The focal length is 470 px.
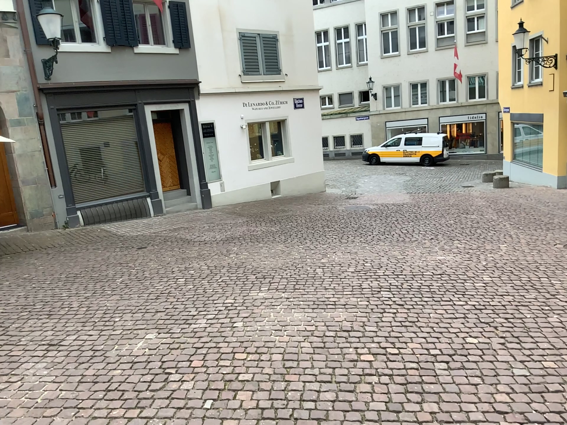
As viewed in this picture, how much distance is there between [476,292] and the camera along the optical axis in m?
4.84

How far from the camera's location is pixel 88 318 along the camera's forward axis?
4.53 meters

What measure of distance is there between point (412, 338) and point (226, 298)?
2.00 meters

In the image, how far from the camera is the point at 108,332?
163 inches

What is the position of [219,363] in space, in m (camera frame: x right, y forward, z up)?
(-0.43, 3.40, -1.08)

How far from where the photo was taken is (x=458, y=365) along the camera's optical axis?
3.26 metres

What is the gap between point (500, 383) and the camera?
3004mm

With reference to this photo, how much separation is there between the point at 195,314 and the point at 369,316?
5.36ft

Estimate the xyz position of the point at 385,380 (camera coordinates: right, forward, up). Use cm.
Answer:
(69, 306, -109)

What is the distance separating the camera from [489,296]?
469cm

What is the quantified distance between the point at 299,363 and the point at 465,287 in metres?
2.47

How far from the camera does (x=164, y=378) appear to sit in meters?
3.20

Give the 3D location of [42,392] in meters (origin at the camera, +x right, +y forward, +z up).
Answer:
(-1.53, 3.06, -1.16)

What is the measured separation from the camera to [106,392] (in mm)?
3043

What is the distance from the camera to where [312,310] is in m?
4.46
